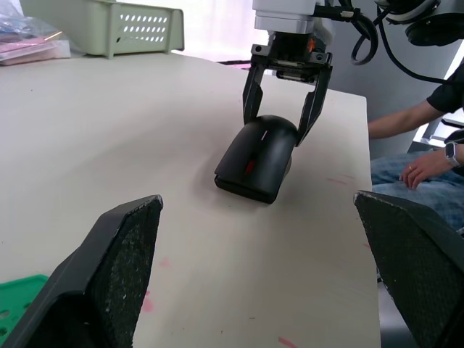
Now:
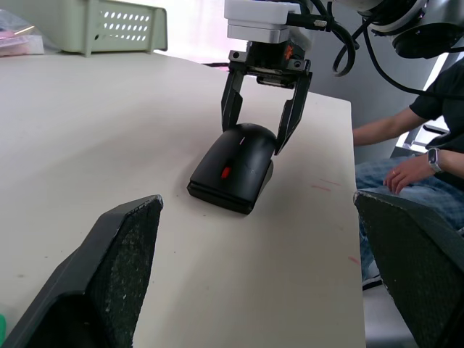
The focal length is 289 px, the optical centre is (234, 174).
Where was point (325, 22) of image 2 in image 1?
moved
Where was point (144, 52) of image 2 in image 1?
[162, 52]
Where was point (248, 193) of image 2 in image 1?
[269, 185]
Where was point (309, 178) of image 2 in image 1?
[327, 172]
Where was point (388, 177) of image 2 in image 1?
[404, 173]
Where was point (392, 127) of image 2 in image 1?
[409, 120]
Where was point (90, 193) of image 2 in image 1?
[127, 186]
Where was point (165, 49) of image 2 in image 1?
[182, 49]
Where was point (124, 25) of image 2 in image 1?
[143, 27]
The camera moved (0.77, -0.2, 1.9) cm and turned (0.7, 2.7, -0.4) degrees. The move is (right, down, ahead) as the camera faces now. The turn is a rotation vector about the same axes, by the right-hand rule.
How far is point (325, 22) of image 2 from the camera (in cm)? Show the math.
Match in image 1: it moved, so can't triangulate
Depth by eye ≈ 21.7 cm
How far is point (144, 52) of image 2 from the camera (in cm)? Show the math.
Match in image 1: (162, 52)
Lens distortion: small
Corrected for the turn = (162, 52) rotated by (-0.7, -2.7, 0.4) degrees = (149, 54)
Shift in x = 149 - 144 = 5 px, too small to triangulate
Depth by eye ≈ 77.7 cm
